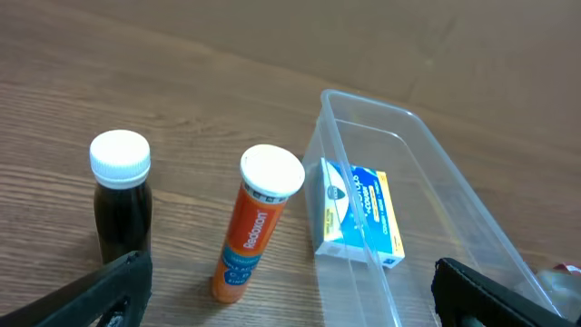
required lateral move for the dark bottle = left
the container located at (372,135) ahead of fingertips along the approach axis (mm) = 275
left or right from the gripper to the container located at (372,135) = right
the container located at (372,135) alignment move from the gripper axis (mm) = right 100 and down 57
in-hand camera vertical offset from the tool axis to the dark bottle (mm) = up 11
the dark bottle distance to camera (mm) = 158
